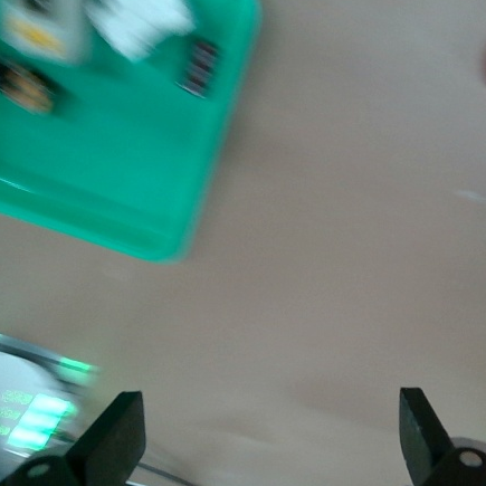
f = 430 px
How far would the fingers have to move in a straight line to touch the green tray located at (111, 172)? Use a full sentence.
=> From the end effector fingertips to the green tray located at (111, 172) it is 16.6 in.
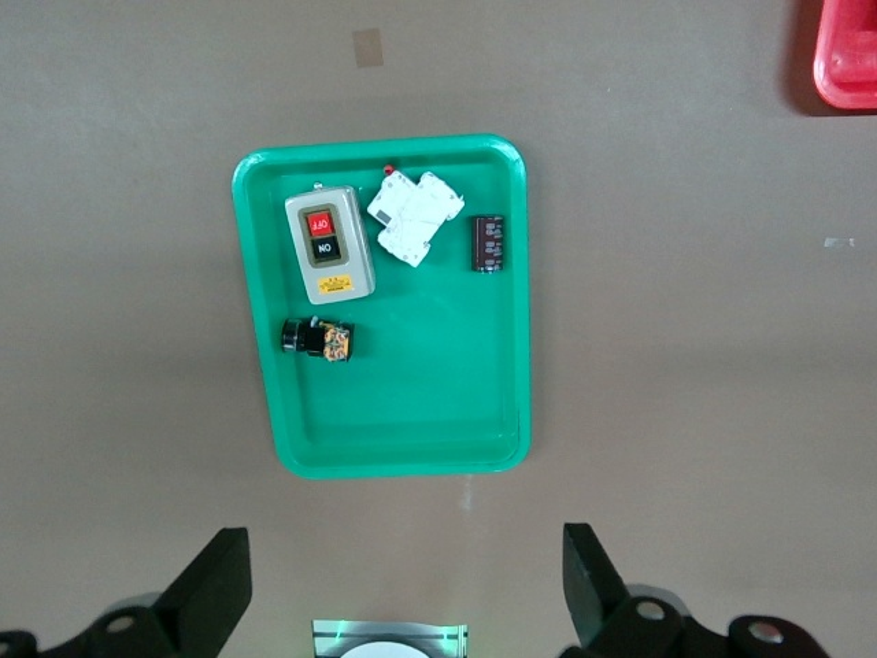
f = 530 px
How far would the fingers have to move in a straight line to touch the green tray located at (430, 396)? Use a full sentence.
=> From the end effector fingertips to the green tray located at (430, 396) it is 15.6 in.
